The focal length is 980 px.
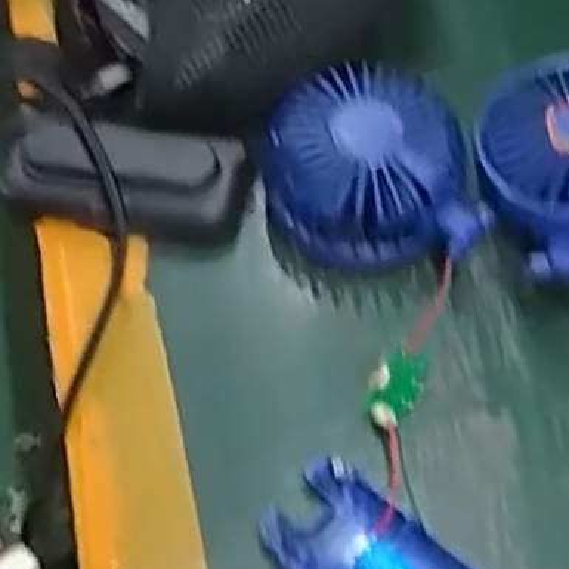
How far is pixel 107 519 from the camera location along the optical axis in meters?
0.383

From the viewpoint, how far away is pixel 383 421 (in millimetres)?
382

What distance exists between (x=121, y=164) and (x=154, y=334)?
2.92 inches

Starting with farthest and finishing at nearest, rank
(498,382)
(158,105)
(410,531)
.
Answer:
(158,105), (498,382), (410,531)

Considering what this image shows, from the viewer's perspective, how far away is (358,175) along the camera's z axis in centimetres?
40.3

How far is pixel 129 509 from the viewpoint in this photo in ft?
1.282

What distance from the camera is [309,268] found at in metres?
0.434

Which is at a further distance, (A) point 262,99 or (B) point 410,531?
(A) point 262,99

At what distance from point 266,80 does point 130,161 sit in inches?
2.81

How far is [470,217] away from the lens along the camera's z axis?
0.405 m

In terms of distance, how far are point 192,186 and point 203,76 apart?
5.3 cm

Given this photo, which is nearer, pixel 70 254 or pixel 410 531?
pixel 410 531

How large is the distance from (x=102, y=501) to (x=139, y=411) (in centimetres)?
4.3

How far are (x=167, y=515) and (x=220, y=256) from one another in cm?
11.5

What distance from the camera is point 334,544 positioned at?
0.362 meters

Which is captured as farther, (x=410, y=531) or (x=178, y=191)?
(x=178, y=191)

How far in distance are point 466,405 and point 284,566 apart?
98 mm

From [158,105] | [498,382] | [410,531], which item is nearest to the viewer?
[410,531]

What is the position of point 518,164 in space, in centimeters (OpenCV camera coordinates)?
(9.8, -5.0, 40.2)

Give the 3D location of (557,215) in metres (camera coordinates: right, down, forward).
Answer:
(0.111, -0.028, 0.387)

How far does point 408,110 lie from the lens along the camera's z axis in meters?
0.419

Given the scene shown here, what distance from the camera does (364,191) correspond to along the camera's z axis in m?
0.403

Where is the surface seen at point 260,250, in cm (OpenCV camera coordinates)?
(-1.0, -1.5, 44.1)
